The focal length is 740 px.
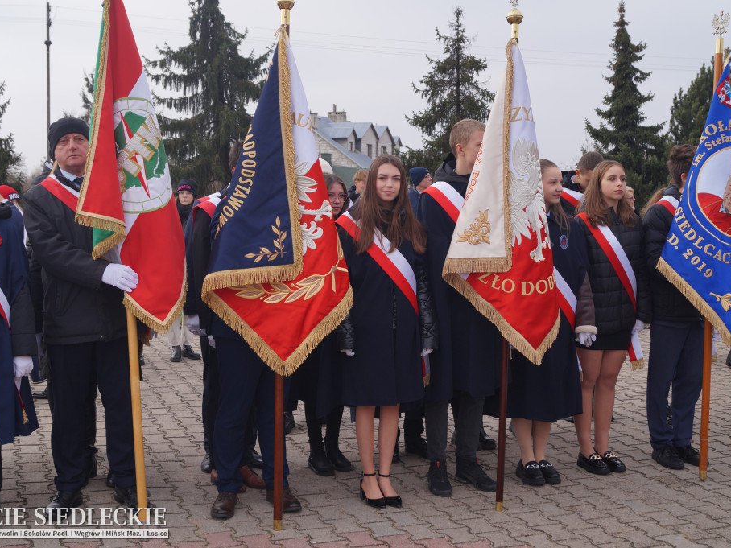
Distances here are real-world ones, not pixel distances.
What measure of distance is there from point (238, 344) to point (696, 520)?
285 centimetres

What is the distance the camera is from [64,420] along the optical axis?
4.20 meters

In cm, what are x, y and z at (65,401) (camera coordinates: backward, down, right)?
(-420, 73, -171)

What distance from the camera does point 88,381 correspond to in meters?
4.30

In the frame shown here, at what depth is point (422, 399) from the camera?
15.2 feet

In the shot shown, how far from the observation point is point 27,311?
13.5 ft

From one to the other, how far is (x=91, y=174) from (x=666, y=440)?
427 centimetres

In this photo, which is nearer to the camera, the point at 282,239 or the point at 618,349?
the point at 282,239

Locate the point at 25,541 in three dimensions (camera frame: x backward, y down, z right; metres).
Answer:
(-3.80, 1.38, -1.76)

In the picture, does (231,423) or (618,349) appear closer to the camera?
(231,423)

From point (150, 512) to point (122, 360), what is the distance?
884 millimetres

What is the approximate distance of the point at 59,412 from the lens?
4.20 meters

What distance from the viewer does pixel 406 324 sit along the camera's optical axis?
4391 millimetres

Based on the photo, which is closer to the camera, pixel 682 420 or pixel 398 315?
pixel 398 315

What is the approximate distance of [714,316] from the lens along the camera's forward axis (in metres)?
4.99

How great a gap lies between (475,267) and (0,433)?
2.81 meters

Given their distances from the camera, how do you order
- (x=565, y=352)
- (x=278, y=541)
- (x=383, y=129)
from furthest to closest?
(x=383, y=129), (x=565, y=352), (x=278, y=541)

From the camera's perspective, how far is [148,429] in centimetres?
609

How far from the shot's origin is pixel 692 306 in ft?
17.2

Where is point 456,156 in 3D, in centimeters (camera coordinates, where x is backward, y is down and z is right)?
(-486, -77, 60)

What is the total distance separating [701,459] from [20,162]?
23.7m

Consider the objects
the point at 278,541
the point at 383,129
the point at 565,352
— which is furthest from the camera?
the point at 383,129

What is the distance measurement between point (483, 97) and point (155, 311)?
80.8ft
